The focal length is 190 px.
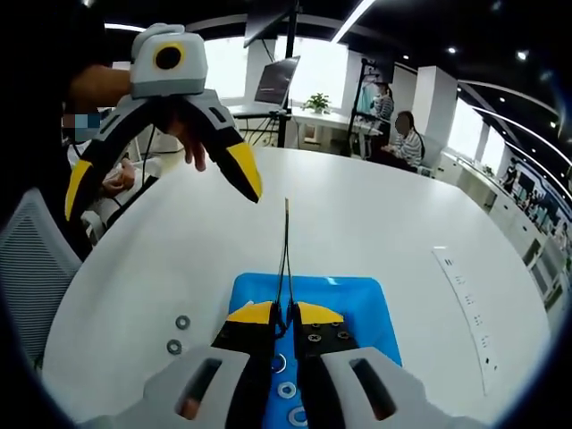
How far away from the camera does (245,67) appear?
2.911 meters

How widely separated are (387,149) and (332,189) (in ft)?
6.013

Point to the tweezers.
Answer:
(286, 251)

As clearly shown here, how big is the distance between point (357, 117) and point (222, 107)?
196.7 cm

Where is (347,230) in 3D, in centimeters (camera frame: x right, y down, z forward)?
(9.5, 1.8, 28.8)

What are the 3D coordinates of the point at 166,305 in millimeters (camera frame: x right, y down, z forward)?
(-125, 90, 153)

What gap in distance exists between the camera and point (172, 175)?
38.9 centimetres

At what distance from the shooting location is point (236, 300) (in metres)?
0.126

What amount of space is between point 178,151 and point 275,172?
123.49 inches

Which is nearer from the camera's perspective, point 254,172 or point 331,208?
point 254,172

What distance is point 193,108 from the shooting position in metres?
0.133

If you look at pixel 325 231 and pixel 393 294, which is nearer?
pixel 393 294

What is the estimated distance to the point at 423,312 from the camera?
0.168 m

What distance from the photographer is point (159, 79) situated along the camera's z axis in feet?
0.335

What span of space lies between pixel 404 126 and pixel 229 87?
3.473 meters

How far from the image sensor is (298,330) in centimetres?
7.8

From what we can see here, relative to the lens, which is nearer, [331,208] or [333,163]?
[331,208]

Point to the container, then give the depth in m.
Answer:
(357, 299), 0.155 m

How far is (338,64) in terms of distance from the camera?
2.832 m
